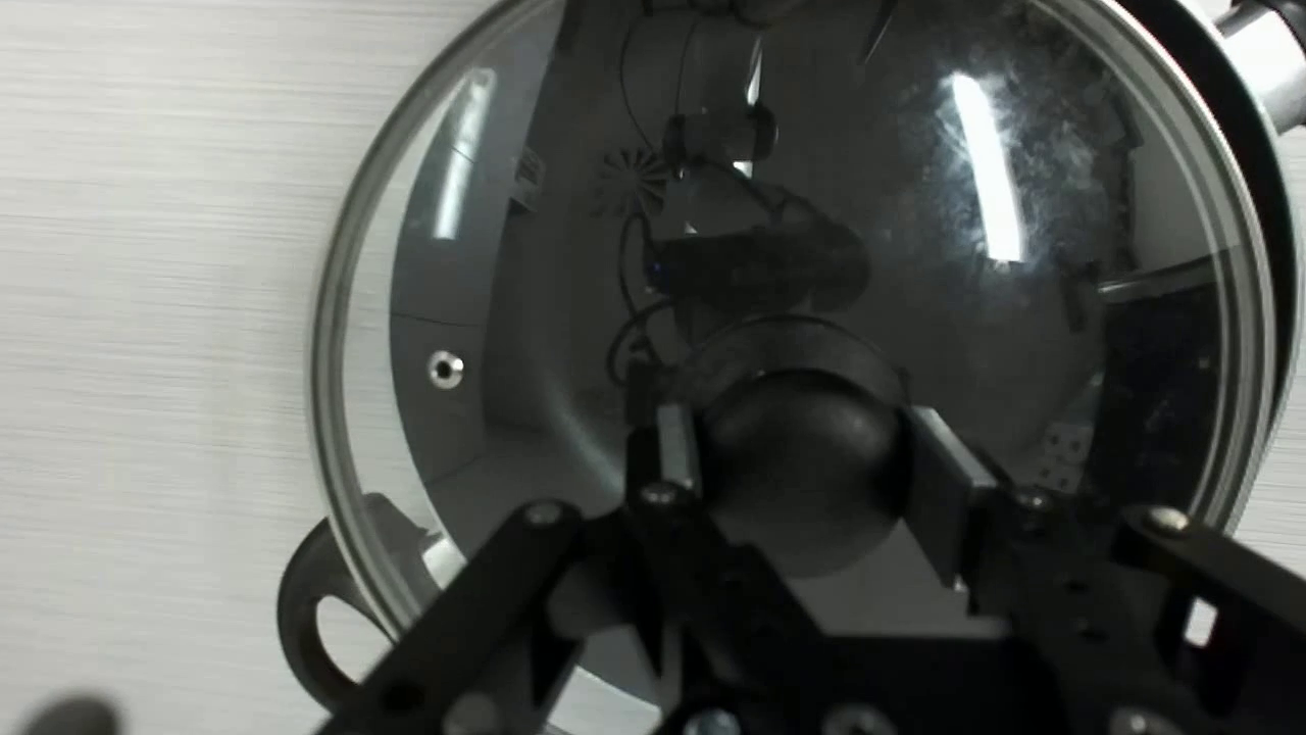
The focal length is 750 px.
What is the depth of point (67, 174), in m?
0.32
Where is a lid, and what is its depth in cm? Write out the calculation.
Pixel: (926, 195)
Endpoints: (313, 335), (1253, 211)
Span in the image = √((1253 - 313)² + (335 - 211)²) = 948 px
Actual span ≈ 24.1 cm
Distance = focal length × actual span / span in the image = 750 × 24.1 / 948 = 19.1 cm
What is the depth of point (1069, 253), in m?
0.19
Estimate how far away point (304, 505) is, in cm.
34.7
